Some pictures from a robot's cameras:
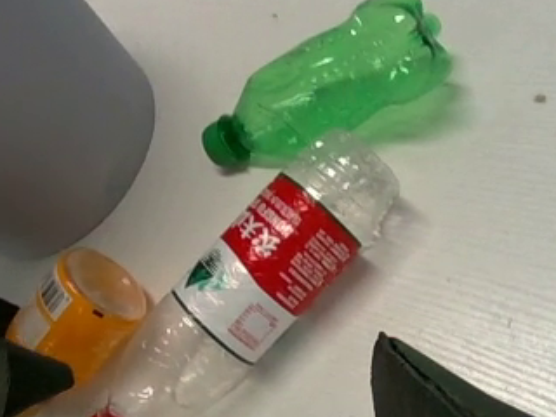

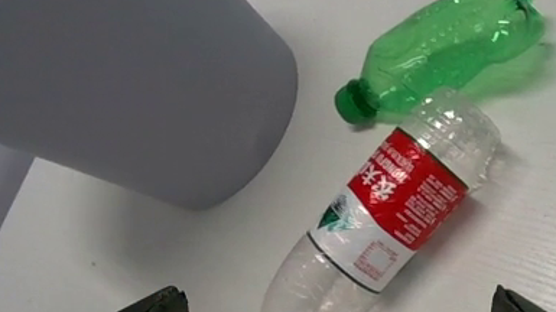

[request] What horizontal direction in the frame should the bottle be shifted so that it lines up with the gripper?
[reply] left
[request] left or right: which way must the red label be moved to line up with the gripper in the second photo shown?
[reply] left
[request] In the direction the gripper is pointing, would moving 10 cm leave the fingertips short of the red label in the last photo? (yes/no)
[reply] yes
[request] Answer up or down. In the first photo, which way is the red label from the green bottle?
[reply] down
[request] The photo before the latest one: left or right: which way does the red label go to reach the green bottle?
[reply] right
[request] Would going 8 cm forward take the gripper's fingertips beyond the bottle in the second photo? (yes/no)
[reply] no
